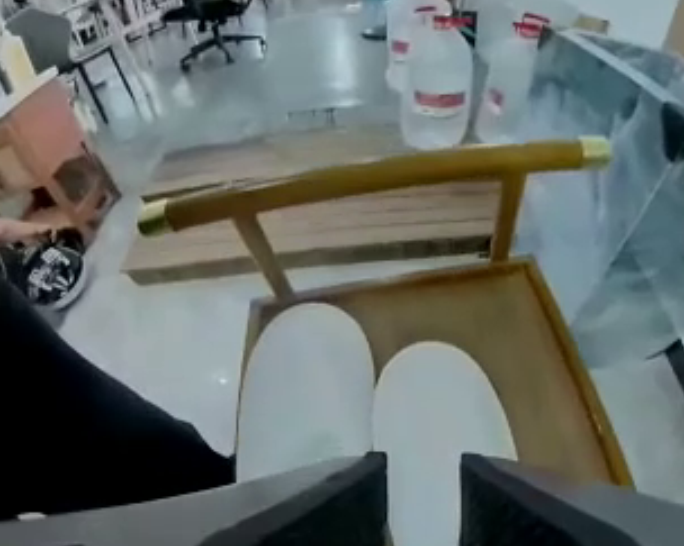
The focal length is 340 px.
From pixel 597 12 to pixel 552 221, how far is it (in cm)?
116.0

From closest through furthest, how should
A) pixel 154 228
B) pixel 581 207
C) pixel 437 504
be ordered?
pixel 437 504
pixel 154 228
pixel 581 207

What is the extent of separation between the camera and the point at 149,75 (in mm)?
2912

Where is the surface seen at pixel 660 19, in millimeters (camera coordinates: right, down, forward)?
(961, -870, 648)

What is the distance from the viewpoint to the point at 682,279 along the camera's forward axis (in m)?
0.49

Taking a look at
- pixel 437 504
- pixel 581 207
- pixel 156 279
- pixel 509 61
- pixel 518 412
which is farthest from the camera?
pixel 156 279

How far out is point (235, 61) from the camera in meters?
2.59

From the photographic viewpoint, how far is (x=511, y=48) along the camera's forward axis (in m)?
1.04

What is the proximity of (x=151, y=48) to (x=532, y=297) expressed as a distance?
505.3cm

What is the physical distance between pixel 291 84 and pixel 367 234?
4.589ft

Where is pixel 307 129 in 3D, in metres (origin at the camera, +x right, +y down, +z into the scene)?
(-0.182, -0.685, 1.592)

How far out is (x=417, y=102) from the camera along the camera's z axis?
4.089 ft

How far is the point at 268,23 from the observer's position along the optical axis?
335.2cm

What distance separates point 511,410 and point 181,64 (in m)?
3.31

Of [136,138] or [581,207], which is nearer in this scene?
[581,207]

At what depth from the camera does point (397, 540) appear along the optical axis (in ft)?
0.65

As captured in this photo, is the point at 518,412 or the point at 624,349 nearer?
the point at 518,412

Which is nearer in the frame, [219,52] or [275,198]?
[275,198]

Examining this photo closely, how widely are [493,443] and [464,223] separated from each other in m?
1.09

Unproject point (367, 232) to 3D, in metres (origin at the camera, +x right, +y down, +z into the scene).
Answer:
(0.092, -0.149, 1.246)

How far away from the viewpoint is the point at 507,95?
1.14 meters

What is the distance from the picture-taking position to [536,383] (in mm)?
247

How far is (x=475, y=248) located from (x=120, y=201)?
1.93 m
